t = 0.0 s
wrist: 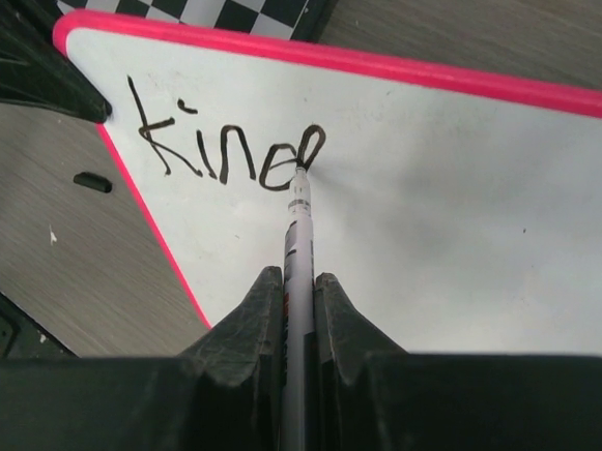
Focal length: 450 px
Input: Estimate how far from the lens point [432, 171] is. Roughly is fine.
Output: I'd estimate 16 centimeters.
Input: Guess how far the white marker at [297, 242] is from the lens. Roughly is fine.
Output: It's about 14 centimeters away.
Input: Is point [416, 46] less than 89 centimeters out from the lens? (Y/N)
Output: Y
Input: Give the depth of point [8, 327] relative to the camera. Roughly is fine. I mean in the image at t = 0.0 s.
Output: I'd say 52 centimeters.
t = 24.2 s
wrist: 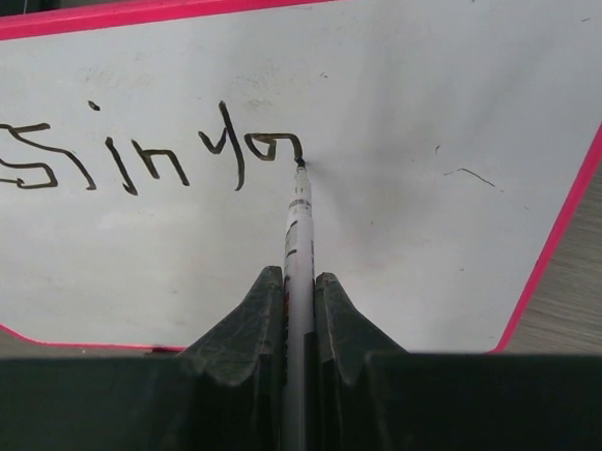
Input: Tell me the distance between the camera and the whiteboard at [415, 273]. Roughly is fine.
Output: I'd say 25 centimeters.
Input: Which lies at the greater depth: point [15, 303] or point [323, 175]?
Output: Farther: point [15, 303]
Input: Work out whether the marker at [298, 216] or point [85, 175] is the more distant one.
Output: Point [85, 175] is more distant.
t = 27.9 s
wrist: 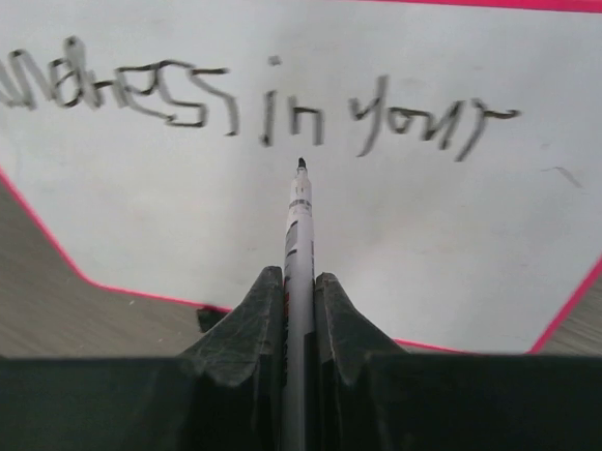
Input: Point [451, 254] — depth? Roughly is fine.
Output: Looks like 29 centimeters.
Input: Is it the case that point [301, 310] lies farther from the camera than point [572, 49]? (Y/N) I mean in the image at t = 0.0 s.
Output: N
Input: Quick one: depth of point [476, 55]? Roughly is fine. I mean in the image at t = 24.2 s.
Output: I'd say 14 centimeters.
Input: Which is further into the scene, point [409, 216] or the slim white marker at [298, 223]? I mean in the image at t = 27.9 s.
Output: That's point [409, 216].
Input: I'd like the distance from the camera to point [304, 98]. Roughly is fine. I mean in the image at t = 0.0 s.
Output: 16 centimeters, roughly.
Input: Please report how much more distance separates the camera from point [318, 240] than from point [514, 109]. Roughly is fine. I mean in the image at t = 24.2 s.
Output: 8 centimeters more distance.
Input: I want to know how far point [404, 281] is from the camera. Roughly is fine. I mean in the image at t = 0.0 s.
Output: 22 centimeters or so.
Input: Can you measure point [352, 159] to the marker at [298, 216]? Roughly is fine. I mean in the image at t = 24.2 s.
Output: I'd say 4 centimeters.
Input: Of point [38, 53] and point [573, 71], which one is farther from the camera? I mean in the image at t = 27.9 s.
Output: Point [38, 53] is more distant.
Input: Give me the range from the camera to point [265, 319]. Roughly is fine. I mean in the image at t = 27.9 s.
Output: 10 centimeters from the camera.
